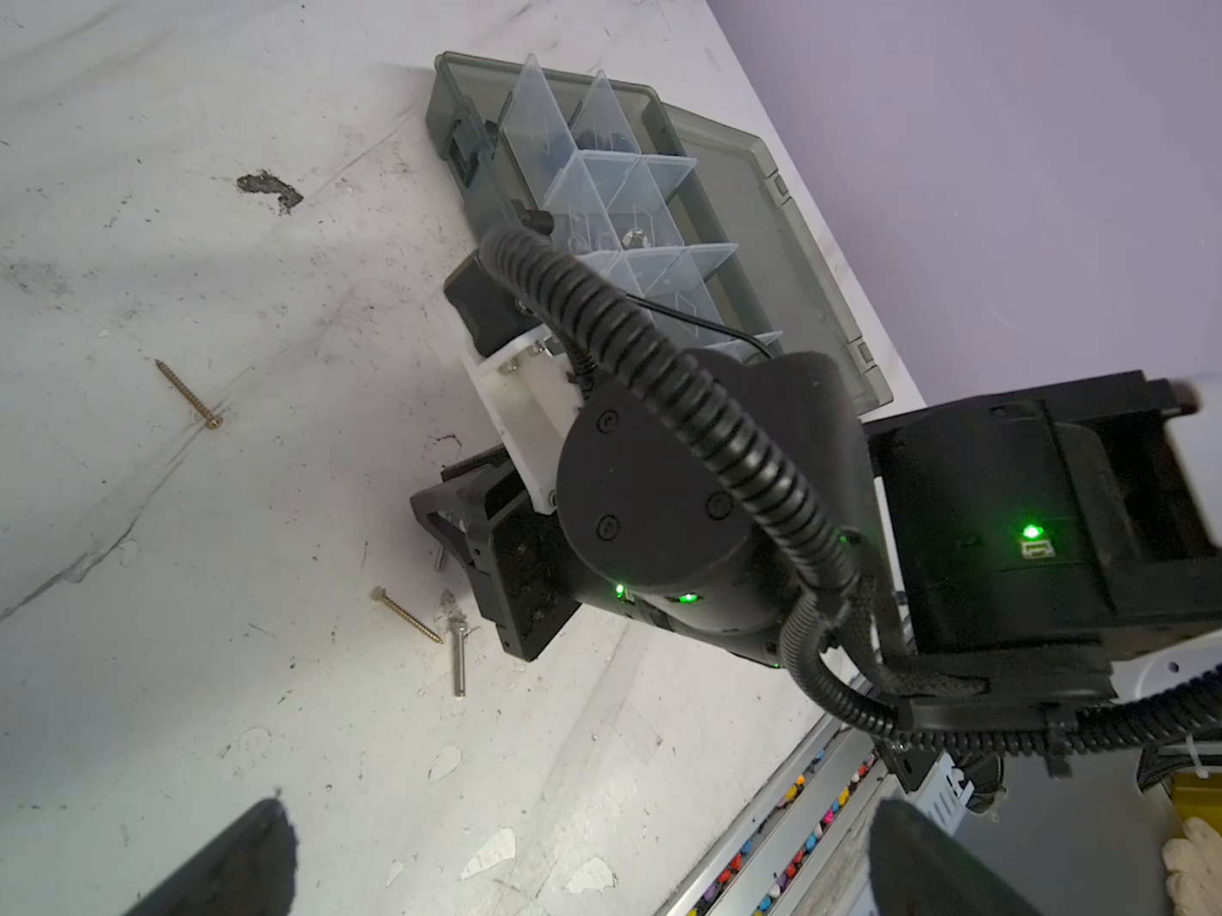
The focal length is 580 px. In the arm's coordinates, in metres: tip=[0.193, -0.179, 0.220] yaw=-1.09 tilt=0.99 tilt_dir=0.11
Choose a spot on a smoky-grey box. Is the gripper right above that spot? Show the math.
Smoky-grey box: pixel (464, 104)
Going straight down, the gripper lands at: (360, 811)
Gap right in the image: about -0.004 m
Gap up in the image: about 0.367 m
Image right, in the arm's axes = (cos(yaw), sin(yaw)) = (cos(-1.09), sin(-1.09)) = (0.462, -0.887)
Image up, in the arm's axes = (-sin(yaw), cos(yaw)) = (0.887, 0.462)
Move = gap right * image right + gap up * image up = -0.004 * (0.462, -0.887) + 0.367 * (0.887, 0.462) = (0.324, 0.173) m
Goal = tip + move = (0.193, -0.179) + (0.324, 0.173) = (0.517, -0.006) m
Distance to move = sqrt(0.324^2 + 0.173^2) = 0.367 m
Lined up (within 0.02 m)? 0.367 >= 0.02, so no
